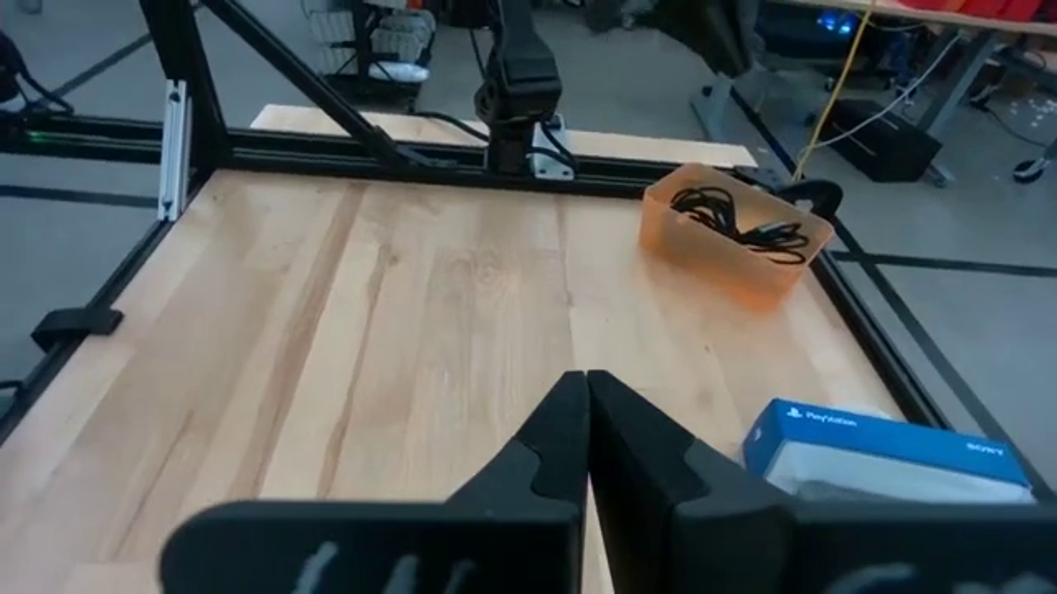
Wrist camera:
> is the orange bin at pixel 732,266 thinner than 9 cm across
No.
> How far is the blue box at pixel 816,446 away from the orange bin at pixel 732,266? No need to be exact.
About 25 cm.
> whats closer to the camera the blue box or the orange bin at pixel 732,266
The blue box.
